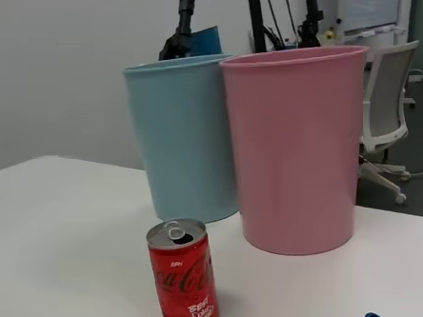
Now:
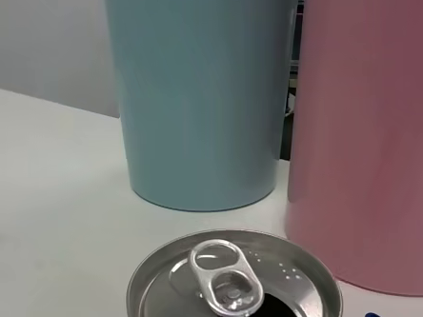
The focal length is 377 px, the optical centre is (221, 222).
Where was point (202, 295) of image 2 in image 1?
[167, 235]
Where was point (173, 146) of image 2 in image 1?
[175, 188]
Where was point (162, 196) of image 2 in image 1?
[172, 217]
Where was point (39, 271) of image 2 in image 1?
[108, 259]
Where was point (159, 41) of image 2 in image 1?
[162, 136]
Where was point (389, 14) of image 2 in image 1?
[252, 127]
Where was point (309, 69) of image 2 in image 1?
[233, 146]
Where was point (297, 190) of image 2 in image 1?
[240, 206]
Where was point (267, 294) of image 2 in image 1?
[186, 233]
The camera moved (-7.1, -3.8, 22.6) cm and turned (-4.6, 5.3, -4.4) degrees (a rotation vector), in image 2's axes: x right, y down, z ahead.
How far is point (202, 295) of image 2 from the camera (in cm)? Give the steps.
In image 1: (167, 235)
Lens distortion: small
Corrected for the turn = (167, 235) rotated by (4.6, -5.3, 4.4) degrees = (131, 199)
Parallax in y = 199 − 295 = -96 px
Pixels from centre = 199 − 222 = -23 px
Depth = (focal length × move down − pixels from centre × move ahead) / parallax = (377 × (-3.8) − (-23) × 22.6) / (-96) = (-1432.6 − (-519.8)) / (-96) = -912.8 / (-96) = 9.5 cm
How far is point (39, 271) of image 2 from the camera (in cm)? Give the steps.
In image 1: (108, 259)
Lens distortion: small
Corrected for the turn = (108, 259) rotated by (4.6, -5.3, 4.4) degrees = (68, 219)
Parallax in y = 219 − 271 = -52 px
Pixels from centre = 219 − 222 = -3 px
Depth = (focal length × move down − pixels from centre × move ahead) / parallax = (377 × (-3.8) − (-3) × 22.6) / (-52) = (-1432.6 − (-67.8)) / (-52) = -1364.8 / (-52) = 26.2 cm
